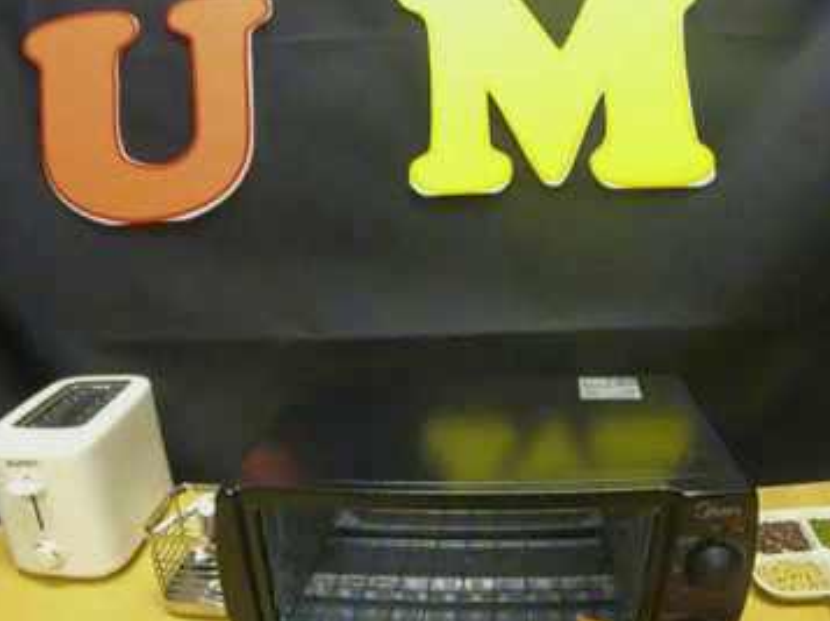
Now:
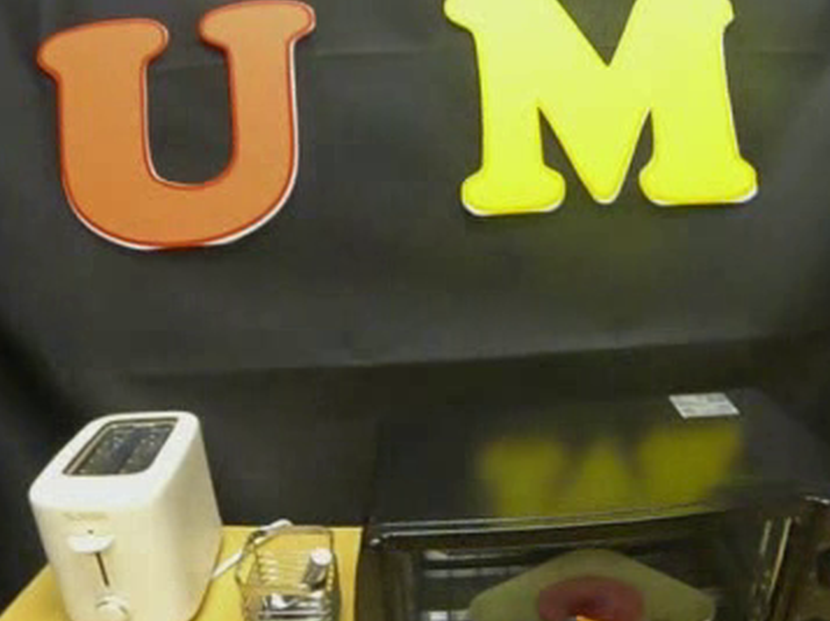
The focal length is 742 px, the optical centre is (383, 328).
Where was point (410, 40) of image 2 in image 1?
[365, 27]
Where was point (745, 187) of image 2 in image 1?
[702, 171]
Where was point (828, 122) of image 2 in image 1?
[796, 106]
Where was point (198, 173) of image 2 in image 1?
[163, 154]
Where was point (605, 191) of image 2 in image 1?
[554, 174]
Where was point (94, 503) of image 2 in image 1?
[31, 452]
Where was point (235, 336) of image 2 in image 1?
[195, 307]
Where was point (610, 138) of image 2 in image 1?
[560, 120]
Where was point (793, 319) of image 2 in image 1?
[751, 307]
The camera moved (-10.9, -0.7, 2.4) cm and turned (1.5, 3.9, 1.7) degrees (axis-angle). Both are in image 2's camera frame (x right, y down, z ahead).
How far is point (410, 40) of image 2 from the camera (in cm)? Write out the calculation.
Match in image 1: (365, 27)
Lens distortion: too large to triangulate
Depth by eye ≈ 73.0 cm
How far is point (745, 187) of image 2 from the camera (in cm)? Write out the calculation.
Match in image 1: (702, 171)
Lens distortion: too large to triangulate
Depth by eye ≈ 72.6 cm
